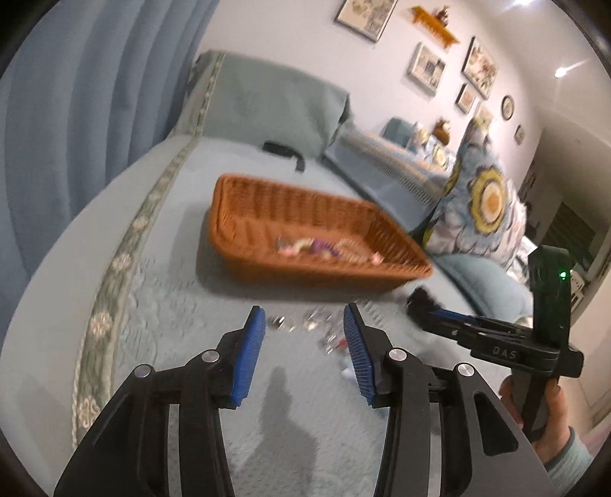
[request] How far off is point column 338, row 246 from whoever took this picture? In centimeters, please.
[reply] 33.3 centimeters
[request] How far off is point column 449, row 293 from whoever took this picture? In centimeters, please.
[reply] 44.3 centimeters
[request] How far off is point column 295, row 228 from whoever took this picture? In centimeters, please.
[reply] 36.9 centimeters
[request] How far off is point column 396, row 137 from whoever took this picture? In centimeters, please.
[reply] 130.9 centimeters
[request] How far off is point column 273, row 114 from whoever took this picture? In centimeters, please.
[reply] 97.8 centimeters
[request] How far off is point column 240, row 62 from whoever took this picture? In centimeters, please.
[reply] 81.2 centimeters
